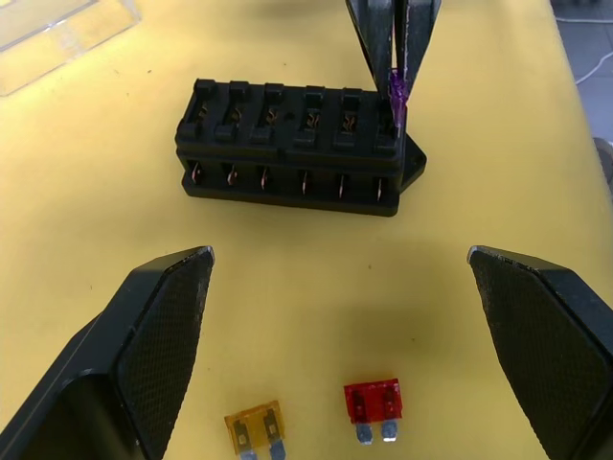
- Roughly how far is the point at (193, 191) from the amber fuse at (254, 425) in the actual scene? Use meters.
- Looks like 0.095 m.
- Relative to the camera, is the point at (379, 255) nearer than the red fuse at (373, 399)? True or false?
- False.
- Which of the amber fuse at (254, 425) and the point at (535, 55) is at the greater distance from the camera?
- The point at (535, 55) is deeper.
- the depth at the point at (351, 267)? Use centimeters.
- Approximately 14.8 cm.
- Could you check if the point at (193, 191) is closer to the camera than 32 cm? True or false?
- True.
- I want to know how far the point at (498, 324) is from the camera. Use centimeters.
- Its depth is about 8.8 cm.
